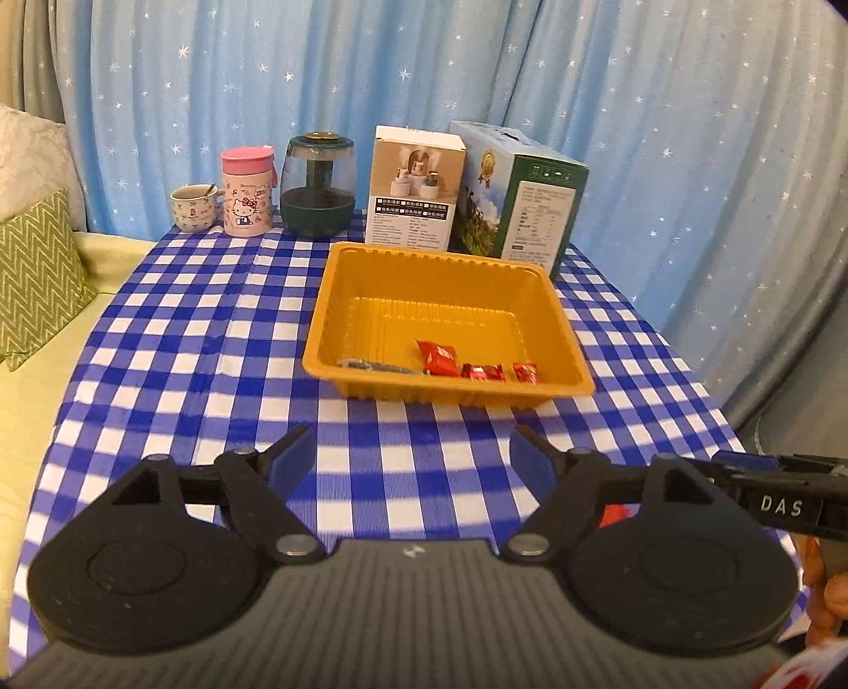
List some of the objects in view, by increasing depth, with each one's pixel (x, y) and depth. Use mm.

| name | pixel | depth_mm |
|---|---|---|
| red snack packet | [439, 359] | 392 |
| red snack packet | [489, 372] | 412 |
| red snack packet | [525, 372] | 415 |
| yellow plastic basket | [373, 303] | 489 |
| green cardboard box | [519, 199] | 495 |
| white product box | [416, 176] | 540 |
| pink thermos cup | [249, 178] | 545 |
| white patterned mug | [194, 209] | 555 |
| dark green humidifier | [318, 181] | 562 |

